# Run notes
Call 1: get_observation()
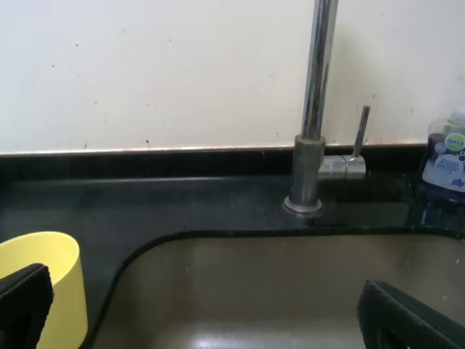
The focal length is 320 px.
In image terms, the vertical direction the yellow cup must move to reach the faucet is up.
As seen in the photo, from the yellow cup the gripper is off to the right.
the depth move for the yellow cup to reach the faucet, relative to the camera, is farther
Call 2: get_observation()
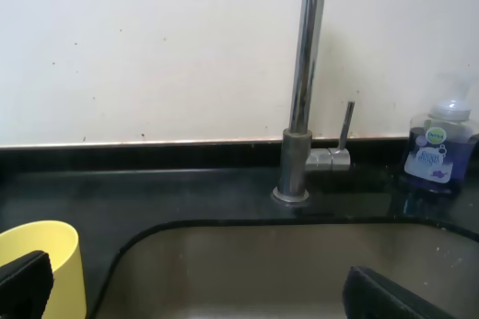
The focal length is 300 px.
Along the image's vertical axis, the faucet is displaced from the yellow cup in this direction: up.
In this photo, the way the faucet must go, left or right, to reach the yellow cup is left.
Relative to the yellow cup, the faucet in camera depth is farther.
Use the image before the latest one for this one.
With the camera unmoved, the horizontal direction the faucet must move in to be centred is left.
